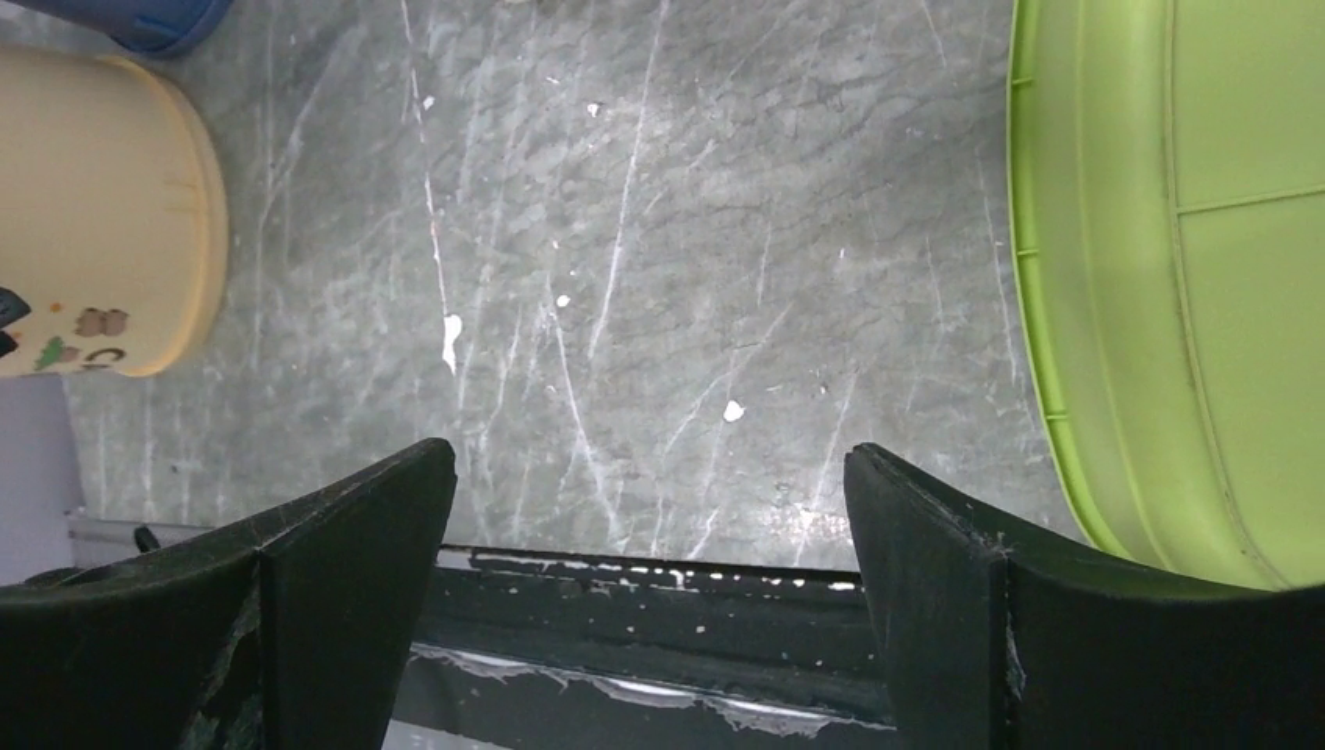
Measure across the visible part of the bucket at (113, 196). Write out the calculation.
Real size ≈ 21.7 cm
Opposite edges: (114, 60), (114, 369)
Apparent size = 369 - 60 = 309 px
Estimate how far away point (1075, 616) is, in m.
0.064
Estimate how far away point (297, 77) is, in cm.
42.5
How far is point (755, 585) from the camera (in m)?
0.313
